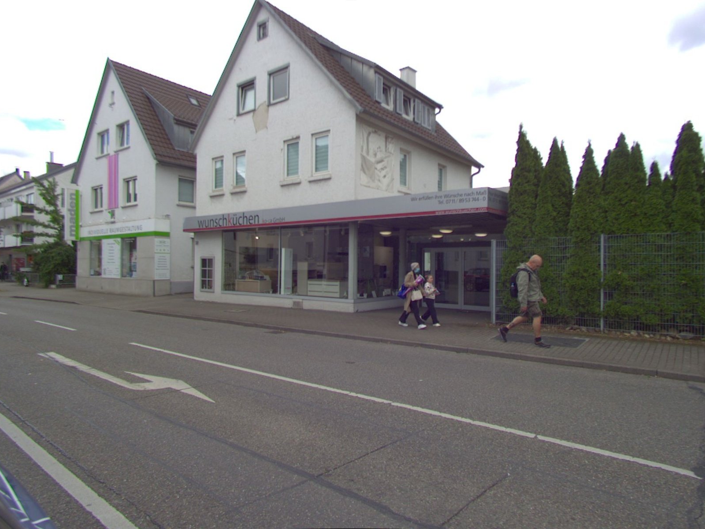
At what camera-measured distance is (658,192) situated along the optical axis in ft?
30.1

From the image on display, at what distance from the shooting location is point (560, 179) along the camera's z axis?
1040cm

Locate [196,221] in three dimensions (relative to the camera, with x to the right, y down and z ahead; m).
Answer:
(-6.57, -1.75, 18.52)

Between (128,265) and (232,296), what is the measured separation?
10156 mm

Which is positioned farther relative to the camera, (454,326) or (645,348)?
(454,326)

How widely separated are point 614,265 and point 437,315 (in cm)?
411

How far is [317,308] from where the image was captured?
14.5 meters

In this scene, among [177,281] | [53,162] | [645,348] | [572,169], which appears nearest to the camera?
[645,348]

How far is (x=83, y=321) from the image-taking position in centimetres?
1228

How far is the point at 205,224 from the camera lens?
60.0 ft

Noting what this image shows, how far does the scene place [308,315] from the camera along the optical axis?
13169mm

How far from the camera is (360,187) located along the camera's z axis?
14168mm

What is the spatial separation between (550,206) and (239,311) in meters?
9.90

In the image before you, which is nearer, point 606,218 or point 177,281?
point 606,218

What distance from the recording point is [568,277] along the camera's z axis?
10018 millimetres

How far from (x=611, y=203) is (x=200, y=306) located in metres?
13.4

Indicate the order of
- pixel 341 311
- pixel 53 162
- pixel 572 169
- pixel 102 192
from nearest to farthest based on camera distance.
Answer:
1. pixel 572 169
2. pixel 341 311
3. pixel 102 192
4. pixel 53 162

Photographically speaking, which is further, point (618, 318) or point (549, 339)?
point (618, 318)

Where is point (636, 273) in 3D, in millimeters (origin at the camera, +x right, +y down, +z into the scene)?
(5995, 187, 9255)

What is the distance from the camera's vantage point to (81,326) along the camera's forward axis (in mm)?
11343

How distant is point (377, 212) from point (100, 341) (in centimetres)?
758

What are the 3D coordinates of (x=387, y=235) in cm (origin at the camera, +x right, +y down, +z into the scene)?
(183, -152, 2342)

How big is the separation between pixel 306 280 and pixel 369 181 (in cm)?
602
